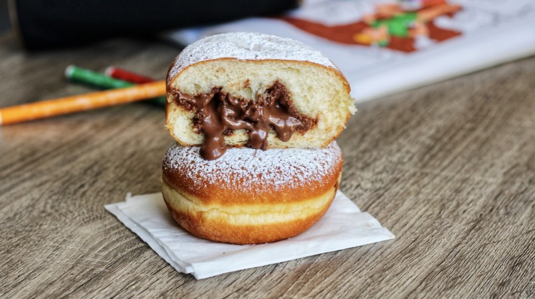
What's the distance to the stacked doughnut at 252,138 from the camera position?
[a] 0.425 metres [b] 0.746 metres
a
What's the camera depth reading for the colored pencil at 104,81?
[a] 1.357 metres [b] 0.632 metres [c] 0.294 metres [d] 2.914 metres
b
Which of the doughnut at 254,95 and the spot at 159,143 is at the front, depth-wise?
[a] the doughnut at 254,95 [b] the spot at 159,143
a
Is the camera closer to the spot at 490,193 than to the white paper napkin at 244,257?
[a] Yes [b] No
b
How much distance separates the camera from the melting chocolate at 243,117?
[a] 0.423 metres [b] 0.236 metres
a
